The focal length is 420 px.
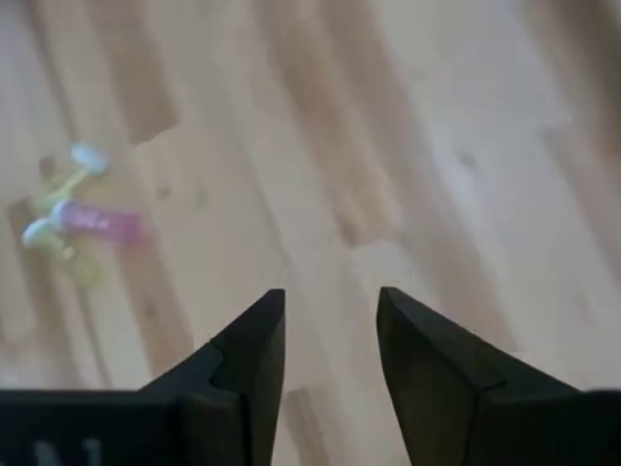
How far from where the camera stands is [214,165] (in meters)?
0.332

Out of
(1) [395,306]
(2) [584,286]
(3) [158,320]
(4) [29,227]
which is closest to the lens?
(1) [395,306]

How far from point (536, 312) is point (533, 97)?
14.8 centimetres

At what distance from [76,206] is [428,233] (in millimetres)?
288

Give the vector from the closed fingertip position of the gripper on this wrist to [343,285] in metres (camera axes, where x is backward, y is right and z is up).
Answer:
(-0.197, 0.018, -0.019)

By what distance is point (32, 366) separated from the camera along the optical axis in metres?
0.341

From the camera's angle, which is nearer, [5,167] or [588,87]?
[588,87]

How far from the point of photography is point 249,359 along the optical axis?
0.067 meters

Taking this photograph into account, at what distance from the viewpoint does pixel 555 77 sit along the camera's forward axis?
29.6cm

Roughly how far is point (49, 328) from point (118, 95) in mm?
207

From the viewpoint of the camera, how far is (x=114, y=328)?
33.2 cm

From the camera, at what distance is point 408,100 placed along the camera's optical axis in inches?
12.28

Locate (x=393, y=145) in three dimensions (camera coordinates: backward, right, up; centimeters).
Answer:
(-31.0, 6.1, 6.4)

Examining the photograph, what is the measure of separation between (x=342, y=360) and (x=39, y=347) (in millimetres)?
255

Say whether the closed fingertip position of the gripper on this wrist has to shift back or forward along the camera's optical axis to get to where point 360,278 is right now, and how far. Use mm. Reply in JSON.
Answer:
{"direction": "forward", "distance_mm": 195}

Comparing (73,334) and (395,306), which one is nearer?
(395,306)

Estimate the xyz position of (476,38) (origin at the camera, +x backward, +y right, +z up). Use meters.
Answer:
(-0.308, 0.120, 0.141)

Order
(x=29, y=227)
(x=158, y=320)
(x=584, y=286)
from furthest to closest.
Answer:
(x=29, y=227) → (x=158, y=320) → (x=584, y=286)

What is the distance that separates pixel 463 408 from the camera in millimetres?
63

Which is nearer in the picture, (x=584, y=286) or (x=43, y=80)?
(x=584, y=286)

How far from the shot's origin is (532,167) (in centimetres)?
29.3

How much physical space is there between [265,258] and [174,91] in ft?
0.529

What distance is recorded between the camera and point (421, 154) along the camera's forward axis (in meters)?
0.306

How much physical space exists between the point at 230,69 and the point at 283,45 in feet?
0.153

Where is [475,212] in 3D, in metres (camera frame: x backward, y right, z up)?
(-0.296, 0.115, 0.014)

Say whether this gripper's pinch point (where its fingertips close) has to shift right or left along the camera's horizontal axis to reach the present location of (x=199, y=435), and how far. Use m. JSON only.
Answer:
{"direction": "left", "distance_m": 0.018}

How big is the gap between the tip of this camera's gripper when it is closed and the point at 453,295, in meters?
0.207
